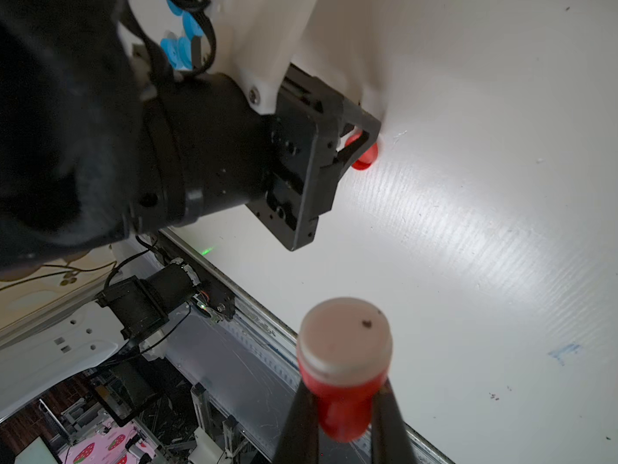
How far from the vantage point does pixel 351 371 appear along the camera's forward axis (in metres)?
0.07

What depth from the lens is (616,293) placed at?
155 mm

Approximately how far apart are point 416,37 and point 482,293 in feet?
0.56

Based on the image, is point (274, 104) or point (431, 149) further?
point (431, 149)

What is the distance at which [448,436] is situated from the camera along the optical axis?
12.35 inches

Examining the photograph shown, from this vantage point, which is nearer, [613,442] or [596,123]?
[596,123]

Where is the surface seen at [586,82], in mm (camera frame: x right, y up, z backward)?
(136, 68, -125)

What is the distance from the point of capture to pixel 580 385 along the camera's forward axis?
0.637ft

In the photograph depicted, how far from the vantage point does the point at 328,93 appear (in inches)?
5.39

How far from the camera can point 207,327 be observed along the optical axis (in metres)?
0.60

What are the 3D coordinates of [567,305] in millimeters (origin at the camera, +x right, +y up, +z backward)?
(173, -46, -176)

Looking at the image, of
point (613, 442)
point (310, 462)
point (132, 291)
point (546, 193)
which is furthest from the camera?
point (132, 291)

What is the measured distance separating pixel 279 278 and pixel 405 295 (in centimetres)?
16.4

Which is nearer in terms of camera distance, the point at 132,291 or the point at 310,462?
the point at 310,462

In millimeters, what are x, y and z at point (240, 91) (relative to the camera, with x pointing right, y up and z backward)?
(-31, 62, -141)

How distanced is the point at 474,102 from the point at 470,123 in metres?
0.01

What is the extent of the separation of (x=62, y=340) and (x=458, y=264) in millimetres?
471

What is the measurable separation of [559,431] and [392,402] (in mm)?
266

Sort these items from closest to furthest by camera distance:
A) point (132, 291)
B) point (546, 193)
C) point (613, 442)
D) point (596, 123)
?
point (596, 123), point (546, 193), point (613, 442), point (132, 291)

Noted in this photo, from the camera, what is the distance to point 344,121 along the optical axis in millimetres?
147

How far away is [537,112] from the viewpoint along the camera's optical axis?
0.465ft

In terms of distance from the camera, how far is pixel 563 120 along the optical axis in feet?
0.45

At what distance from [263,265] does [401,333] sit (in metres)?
0.18
